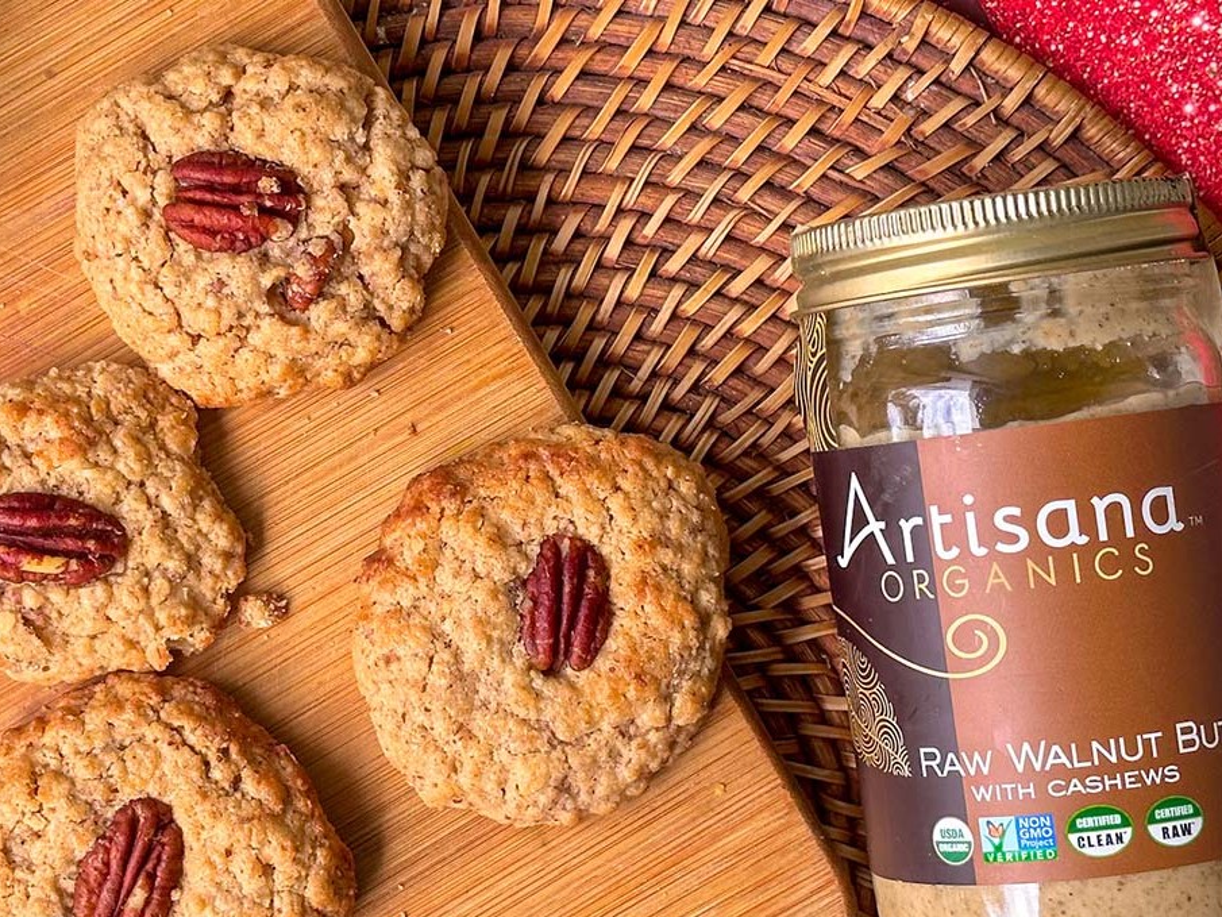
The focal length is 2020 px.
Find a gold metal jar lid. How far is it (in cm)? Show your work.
Location: (993, 241)
Edge pixels: (793, 266), (1194, 212)
Span in the image = sqrt((1194 - 793)**2 + (266 - 212)**2) = 405 px
Real span ~ 6.8 cm
Depth = focal length * real span / span in the image = 2020 * 6.8 / 405 = 33.9 cm
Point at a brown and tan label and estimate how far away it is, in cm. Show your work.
Location: (1051, 648)
Edge pixels: (968, 436), (1136, 869)
Span in the image = sqrt((1136 - 968)**2 + (869 - 436)**2) = 464 px
Real span ~ 7.9 cm
Depth = focal length * real span / span in the image = 2020 * 7.9 / 464 = 34.4 cm
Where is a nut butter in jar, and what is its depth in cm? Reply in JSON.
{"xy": [1044, 596], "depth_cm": 34.2}
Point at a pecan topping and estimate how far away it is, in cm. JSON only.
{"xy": [130, 875], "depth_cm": 38.7}
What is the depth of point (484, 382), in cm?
41.1
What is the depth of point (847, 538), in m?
0.358
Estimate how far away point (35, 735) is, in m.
0.398
